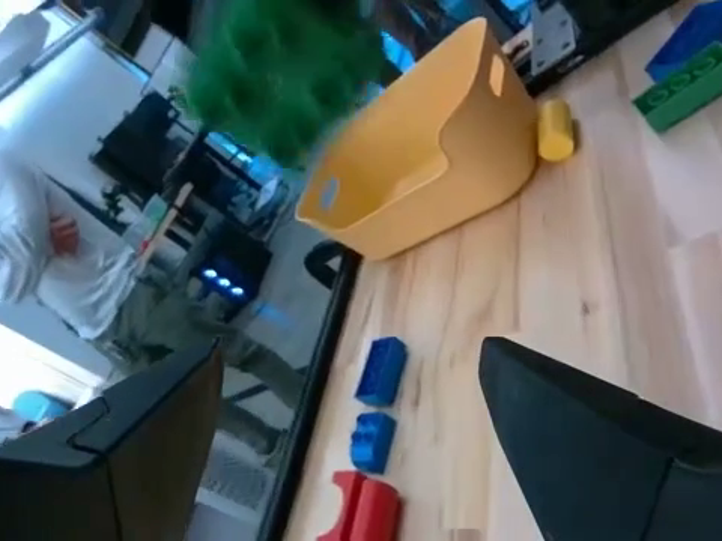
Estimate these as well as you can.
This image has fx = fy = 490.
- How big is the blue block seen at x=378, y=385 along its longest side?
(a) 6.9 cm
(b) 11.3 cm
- a
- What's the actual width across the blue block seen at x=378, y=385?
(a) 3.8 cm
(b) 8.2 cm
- a
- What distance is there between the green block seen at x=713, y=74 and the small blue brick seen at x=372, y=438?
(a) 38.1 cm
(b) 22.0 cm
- a
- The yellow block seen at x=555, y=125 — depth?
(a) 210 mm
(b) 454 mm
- b
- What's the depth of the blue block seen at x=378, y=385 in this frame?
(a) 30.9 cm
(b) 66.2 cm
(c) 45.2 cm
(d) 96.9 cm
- c
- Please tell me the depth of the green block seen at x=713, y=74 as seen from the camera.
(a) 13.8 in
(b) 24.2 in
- a
